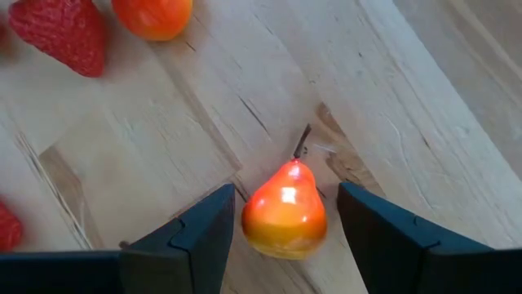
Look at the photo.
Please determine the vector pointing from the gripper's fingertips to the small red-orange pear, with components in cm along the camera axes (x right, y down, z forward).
(-0.4, 0.7, -1.5)
